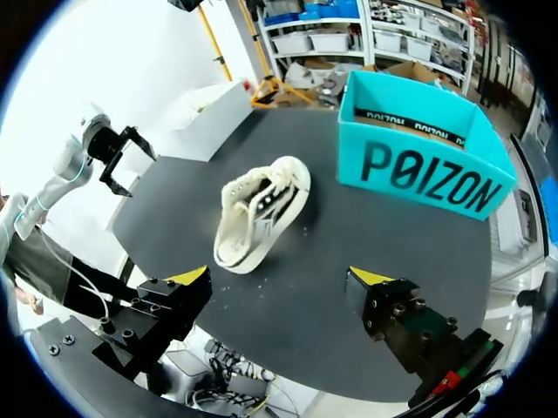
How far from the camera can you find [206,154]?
1.701 ft

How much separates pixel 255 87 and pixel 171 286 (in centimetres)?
251.8

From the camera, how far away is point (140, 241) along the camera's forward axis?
1.435 ft

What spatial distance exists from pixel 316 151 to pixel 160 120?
2.278 ft

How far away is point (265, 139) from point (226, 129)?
15.6 centimetres

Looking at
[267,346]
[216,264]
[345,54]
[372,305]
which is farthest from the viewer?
[345,54]

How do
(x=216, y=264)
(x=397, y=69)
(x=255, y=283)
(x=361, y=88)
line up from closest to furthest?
(x=255, y=283) → (x=216, y=264) → (x=361, y=88) → (x=397, y=69)

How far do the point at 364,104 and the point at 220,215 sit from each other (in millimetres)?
497

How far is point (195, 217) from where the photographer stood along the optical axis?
1.392ft

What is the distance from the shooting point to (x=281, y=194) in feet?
1.044

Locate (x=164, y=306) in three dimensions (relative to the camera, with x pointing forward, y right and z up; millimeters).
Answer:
(62, -52, -45)

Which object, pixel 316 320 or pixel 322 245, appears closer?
pixel 316 320

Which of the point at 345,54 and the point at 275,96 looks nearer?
the point at 345,54

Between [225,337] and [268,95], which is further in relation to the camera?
[268,95]

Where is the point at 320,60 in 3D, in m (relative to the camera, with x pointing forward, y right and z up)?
(1.721, 0.504, 1.821)

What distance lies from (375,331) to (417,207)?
0.334 m

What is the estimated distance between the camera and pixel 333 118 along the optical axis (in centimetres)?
49.9

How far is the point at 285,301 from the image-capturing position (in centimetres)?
28.0

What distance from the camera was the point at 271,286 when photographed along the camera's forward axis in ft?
0.982

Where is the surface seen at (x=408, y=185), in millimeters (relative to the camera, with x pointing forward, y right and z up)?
(284, 241, 41)

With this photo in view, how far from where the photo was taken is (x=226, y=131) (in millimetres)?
565

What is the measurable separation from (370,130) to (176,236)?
0.472 m

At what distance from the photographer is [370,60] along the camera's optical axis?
4.284 ft
